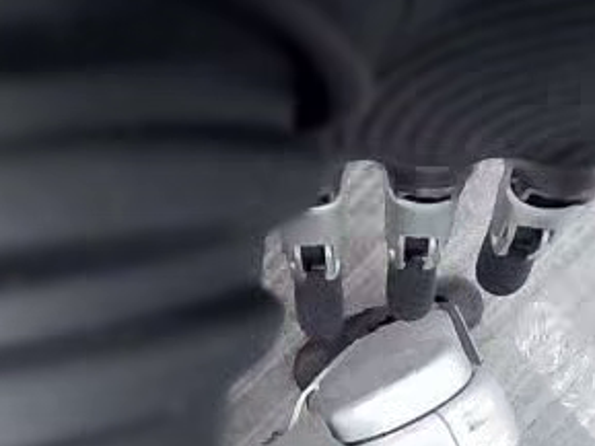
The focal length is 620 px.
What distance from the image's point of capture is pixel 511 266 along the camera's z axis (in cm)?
21.7

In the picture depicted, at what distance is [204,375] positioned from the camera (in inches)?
2.53

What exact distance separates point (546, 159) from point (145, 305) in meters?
0.088

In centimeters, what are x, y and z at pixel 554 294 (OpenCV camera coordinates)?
(27.0, 7.5, 63.1)

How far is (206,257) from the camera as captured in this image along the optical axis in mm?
62

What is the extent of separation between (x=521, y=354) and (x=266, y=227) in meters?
0.629

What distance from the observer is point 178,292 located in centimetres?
6.0

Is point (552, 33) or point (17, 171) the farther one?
point (552, 33)

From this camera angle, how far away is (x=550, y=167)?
0.122 metres

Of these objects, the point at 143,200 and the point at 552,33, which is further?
the point at 552,33

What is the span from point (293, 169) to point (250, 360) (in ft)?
0.073

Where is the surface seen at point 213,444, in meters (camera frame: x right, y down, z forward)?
(-0.010, 0.027, 0.073)

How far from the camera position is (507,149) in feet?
0.375

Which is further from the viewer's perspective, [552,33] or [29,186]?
[552,33]

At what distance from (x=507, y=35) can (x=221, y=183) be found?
40mm

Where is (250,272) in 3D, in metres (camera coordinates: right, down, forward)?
(-0.005, 0.005, 0.067)

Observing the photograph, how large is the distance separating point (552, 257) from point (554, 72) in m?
0.595

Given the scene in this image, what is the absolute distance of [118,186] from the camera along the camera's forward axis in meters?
0.056

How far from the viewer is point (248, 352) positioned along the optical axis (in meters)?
0.069

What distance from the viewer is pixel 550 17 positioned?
74 millimetres

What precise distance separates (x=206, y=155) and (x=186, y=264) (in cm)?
1.0
